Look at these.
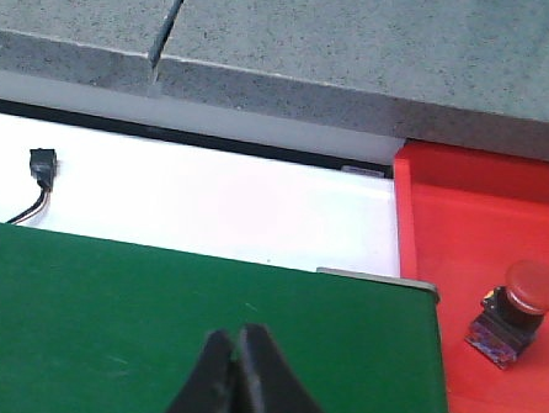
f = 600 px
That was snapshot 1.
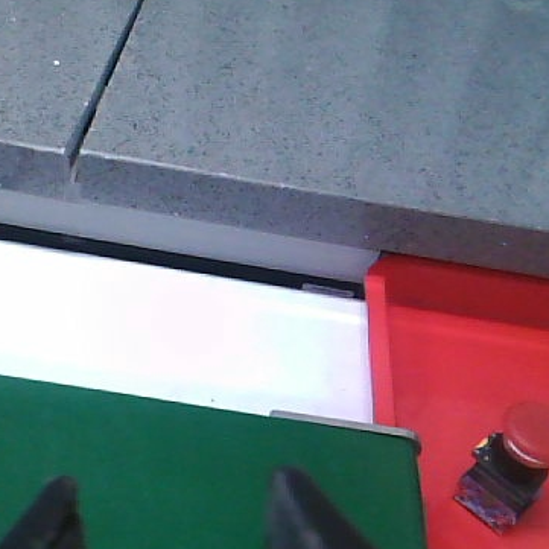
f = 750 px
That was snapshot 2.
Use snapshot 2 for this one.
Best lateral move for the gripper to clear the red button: left.
